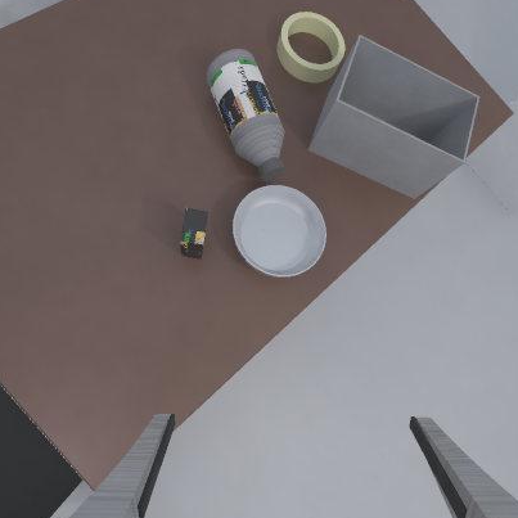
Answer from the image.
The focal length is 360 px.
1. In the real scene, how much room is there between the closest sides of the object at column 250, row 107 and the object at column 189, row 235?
8.9 cm
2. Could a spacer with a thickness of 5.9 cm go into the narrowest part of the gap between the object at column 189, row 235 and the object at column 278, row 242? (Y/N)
N
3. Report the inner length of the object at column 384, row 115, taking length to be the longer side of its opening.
16.4 cm
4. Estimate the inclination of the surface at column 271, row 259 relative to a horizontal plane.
0°
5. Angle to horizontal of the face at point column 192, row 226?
0°
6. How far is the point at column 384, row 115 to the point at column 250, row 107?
22.2 cm
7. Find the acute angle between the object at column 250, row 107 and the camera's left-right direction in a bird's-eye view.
68°
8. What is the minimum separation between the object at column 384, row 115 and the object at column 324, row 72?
2.0 cm
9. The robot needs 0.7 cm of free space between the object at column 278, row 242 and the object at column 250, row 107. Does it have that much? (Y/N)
Y
